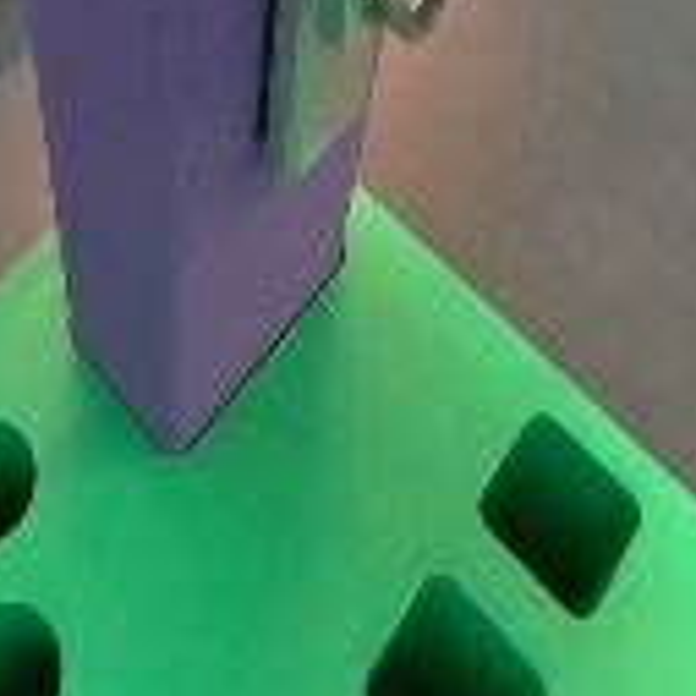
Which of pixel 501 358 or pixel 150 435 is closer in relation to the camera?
pixel 150 435

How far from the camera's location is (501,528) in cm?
23.2

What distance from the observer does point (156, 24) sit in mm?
114

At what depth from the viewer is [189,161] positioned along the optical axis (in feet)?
0.434

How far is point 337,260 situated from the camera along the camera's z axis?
0.676 ft

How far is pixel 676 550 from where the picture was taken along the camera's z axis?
19.5 cm

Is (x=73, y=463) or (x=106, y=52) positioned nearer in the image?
(x=106, y=52)

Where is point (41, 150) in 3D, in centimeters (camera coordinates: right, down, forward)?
(-10.1, -4.9, 27.0)

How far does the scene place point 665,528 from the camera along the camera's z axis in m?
0.197

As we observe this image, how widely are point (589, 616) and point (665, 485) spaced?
0.030 metres

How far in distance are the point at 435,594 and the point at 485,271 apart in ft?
0.352

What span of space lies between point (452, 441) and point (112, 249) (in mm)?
83

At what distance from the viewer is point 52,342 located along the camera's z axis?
0.190 metres

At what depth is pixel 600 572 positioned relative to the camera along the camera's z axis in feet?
0.689

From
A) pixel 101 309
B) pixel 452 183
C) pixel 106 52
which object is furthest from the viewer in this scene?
pixel 452 183

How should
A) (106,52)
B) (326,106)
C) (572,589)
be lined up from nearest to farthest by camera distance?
(106,52) → (326,106) → (572,589)

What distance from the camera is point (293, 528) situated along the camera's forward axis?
0.598ft

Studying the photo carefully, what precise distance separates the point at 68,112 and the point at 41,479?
0.065 m

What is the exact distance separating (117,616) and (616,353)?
0.545ft

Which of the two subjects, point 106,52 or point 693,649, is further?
point 693,649

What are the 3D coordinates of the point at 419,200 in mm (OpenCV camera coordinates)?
(22, -36, 285)

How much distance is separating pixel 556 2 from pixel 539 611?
205 millimetres

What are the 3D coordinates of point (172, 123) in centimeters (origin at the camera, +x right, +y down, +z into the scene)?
(-2.6, -2.5, 12.6)
